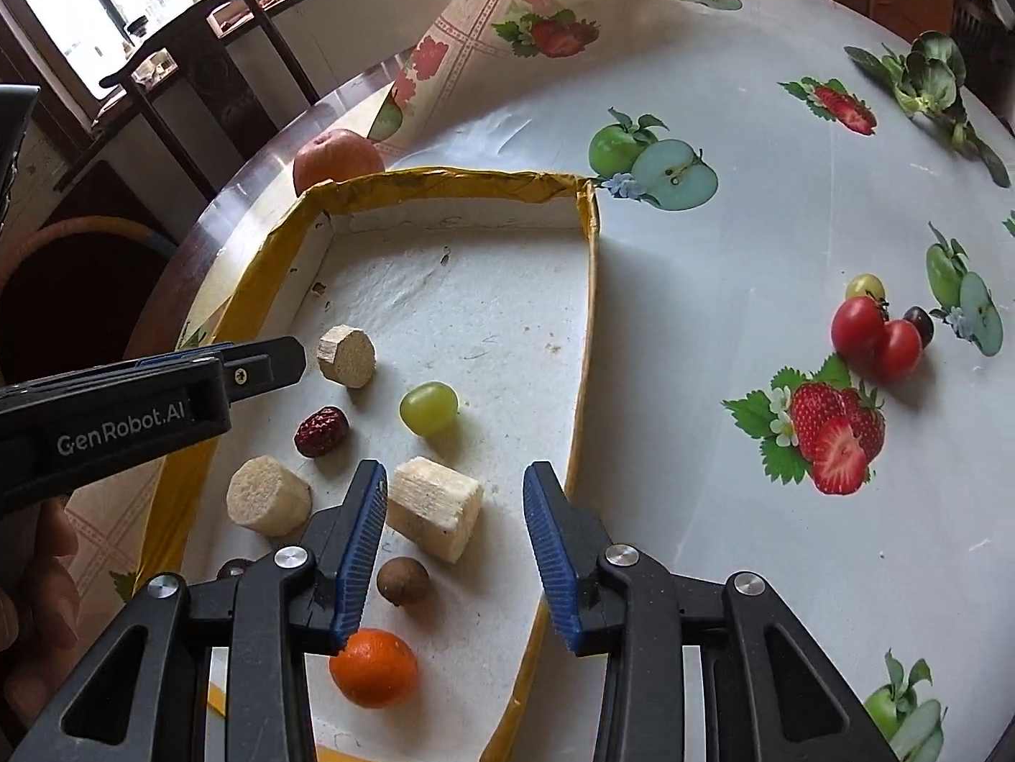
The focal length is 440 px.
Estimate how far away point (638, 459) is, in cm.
17.7
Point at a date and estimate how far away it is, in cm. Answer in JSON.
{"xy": [322, 430], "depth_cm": 20.6}
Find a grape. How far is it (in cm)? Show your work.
Pixel: (430, 406)
Edges: (410, 430), (452, 388)
Span in pixels = √((452 − 410)² + (430 − 388)²) = 59 px
True span ≈ 2.7 cm
Depth = focal length × true span ÷ span in pixels = 440 × 2.7 ÷ 59 = 20.1 cm
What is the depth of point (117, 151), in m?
0.785
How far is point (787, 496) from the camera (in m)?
0.145
